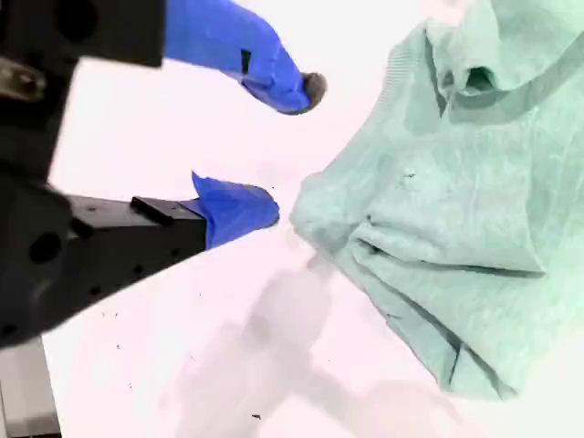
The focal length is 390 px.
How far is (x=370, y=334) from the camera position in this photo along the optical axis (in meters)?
0.19

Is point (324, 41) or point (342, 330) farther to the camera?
point (324, 41)

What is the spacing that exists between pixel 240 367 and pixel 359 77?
0.660 ft

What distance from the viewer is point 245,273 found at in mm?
244

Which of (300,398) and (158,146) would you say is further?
(158,146)

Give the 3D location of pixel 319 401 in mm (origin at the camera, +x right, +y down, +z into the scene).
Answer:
(4, 103, 196)

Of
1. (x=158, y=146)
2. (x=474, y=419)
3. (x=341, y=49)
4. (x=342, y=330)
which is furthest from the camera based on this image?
(x=158, y=146)

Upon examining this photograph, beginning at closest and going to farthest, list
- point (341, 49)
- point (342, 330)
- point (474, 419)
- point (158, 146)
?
point (474, 419), point (342, 330), point (341, 49), point (158, 146)

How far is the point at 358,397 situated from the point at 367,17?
0.24 meters

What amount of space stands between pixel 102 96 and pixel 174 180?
0.573 ft

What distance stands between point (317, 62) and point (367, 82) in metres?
0.05

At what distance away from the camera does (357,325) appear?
0.20 meters

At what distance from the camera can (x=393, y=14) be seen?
24.0 cm

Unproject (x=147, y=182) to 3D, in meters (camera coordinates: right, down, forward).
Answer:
(-0.135, -0.026, 0.325)

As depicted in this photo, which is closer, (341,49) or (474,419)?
(474,419)

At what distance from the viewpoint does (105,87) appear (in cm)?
40.7

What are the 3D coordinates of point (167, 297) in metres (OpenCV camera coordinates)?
(-0.100, 0.066, 0.274)

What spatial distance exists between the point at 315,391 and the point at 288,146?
15.7cm

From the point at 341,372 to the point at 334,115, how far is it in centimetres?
16.0

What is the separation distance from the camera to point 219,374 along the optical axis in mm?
232

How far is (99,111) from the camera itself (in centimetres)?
39.9

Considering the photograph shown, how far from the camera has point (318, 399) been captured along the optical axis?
197mm

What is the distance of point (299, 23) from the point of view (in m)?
0.28
